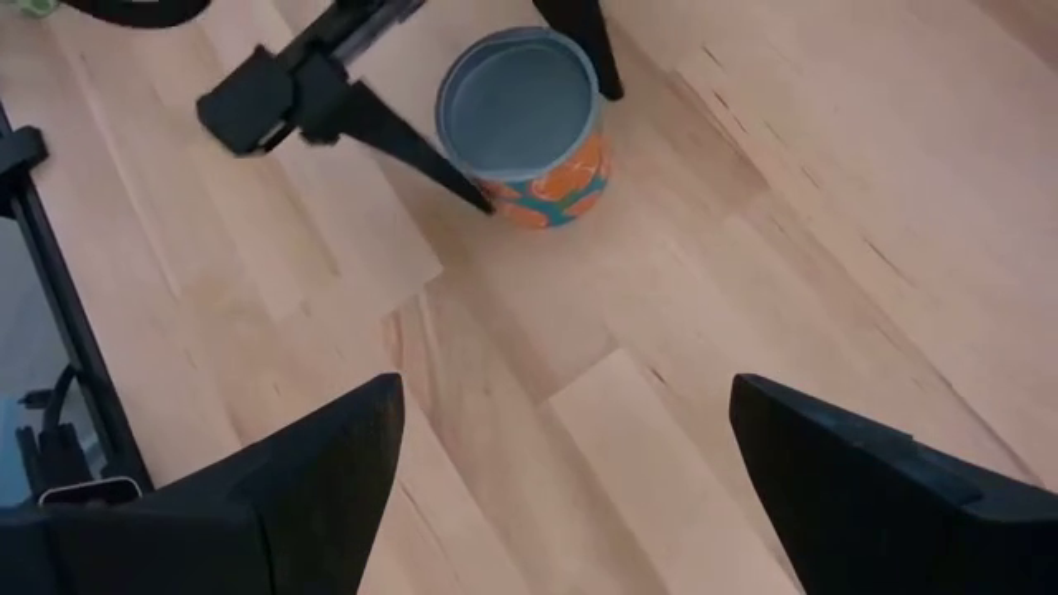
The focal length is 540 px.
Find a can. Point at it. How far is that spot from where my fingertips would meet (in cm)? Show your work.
Where the fingertips would meet: pixel (579, 393), depth ≈ 10.9 cm
Can: pixel (528, 128), depth ≈ 20.1 cm
Forward = object depth - fingertip depth = 20.1 - 10.9 = 9.2 cm
Right of the fingertips ≈ -1.0 cm
Down from the fingertips ≈ -8.4 cm
Distance = sqrt(forward^2 + right^2 + down^2) = sqrt(9.2^2 + (-1.0)^2 + (-8.4)^2) = 12.5 cm
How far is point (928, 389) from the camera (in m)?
0.200
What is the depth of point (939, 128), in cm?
21.6
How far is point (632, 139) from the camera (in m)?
0.247
